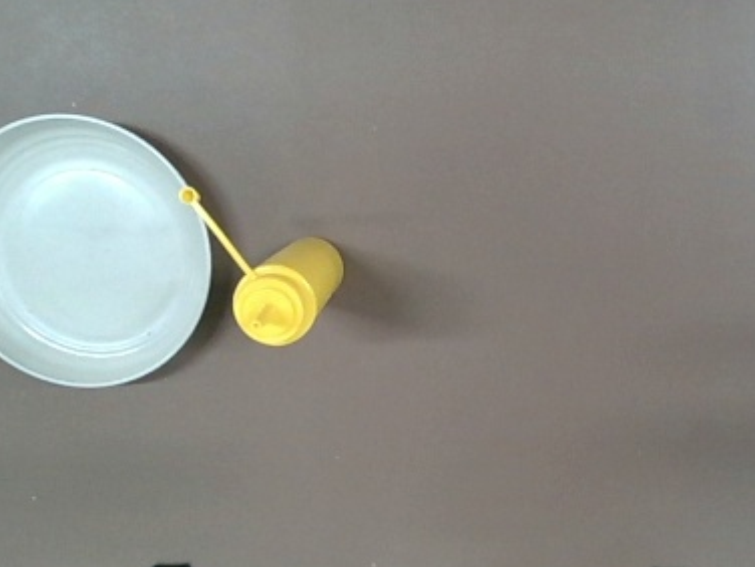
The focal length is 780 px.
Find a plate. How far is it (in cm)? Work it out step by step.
Pixel: (75, 258)
Opposite edges: (74, 115), (74, 385)
Span in the image = 385 − 115 = 270 px
True span ≈ 19.9 cm
Distance from the camera = focal length × true span ÷ span in the image = 780 × 19.9 ÷ 270 = 57.5 cm
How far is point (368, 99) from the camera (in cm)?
55.8
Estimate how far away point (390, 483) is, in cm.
61.9
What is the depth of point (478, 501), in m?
0.622
